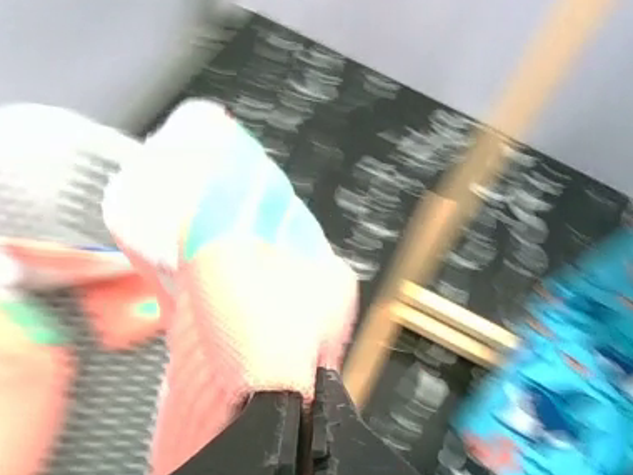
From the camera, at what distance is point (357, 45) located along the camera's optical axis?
740mm

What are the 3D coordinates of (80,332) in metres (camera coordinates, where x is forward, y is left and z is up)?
(0.471, 0.173, -0.070)

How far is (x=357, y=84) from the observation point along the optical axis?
72.2cm

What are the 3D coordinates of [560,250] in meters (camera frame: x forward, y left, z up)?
(0.640, -0.240, -0.014)

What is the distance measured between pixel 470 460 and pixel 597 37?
1.338ft

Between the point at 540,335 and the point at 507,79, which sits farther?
the point at 507,79

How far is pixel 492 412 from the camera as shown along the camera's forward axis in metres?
0.482

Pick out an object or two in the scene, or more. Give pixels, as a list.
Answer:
- coral sock (225,280)

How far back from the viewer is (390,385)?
511 mm

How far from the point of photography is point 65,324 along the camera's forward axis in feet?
1.551

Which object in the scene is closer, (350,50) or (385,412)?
(385,412)

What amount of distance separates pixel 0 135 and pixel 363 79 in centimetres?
40.2

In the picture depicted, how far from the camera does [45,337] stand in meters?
0.408

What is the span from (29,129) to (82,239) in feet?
0.320

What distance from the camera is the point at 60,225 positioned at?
510mm

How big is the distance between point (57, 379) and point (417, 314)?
0.908ft

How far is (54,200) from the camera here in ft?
1.624
